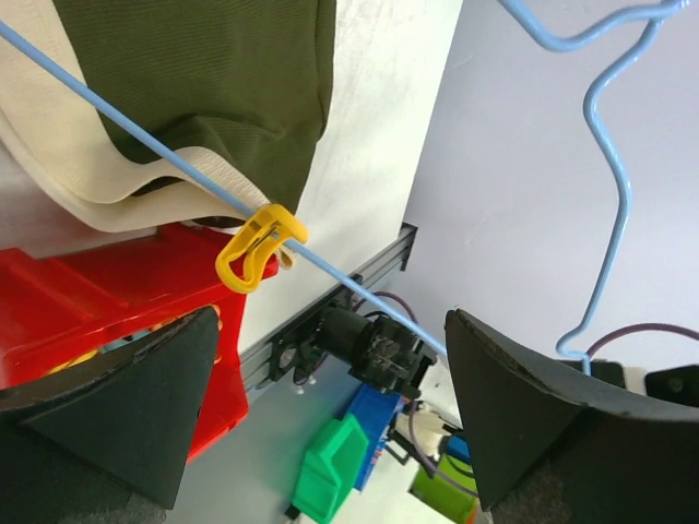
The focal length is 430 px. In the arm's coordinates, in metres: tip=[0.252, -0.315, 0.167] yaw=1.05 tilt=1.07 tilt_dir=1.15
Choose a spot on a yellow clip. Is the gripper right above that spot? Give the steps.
Yellow clip: pixel (273, 224)
Where the gripper would land: (247, 277)
Gap right in the picture ~ 0.018 m
Gap up in the picture ~ 0.014 m
Picture right, in the arm's axes = (cos(yaw), sin(yaw)) = (cos(1.05), sin(1.05)) = (0.498, 0.867)
Picture up, in the arm's axes = (-sin(yaw), cos(yaw)) = (-0.867, 0.498)
Move = gap right * picture right + gap up * picture up = 0.018 * (0.498, 0.867) + 0.014 * (-0.867, 0.498) = (-0.003, 0.023) m
Goal = tip + move = (0.252, -0.315) + (-0.003, 0.023) = (0.249, -0.292) m
Length of the move = sqrt((-0.003)**2 + 0.023**2) = 0.023 m
Lined up (within 0.02 m)? 0.023 >= 0.02, so no
